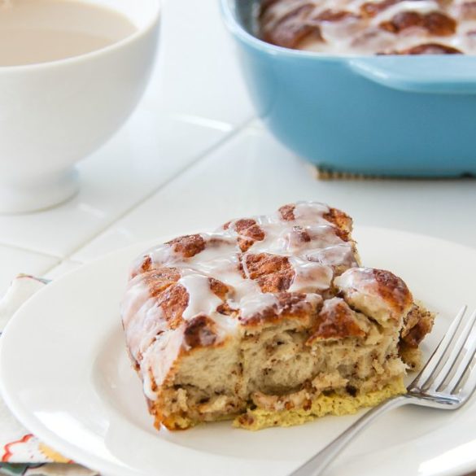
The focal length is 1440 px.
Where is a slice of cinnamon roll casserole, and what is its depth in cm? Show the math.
Pixel: (268, 322)
Endpoints: (124, 327), (431, 317)
Apparent size = √((431 − 124)² + (327 − 317)²) = 307 px
Actual size ≈ 10.8 cm
Distance = focal length × actual size ÷ apparent size = 1440 × 10.8 ÷ 307 = 50.7 cm
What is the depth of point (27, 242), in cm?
66.1
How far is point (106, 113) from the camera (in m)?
0.659
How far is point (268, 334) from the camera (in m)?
0.494
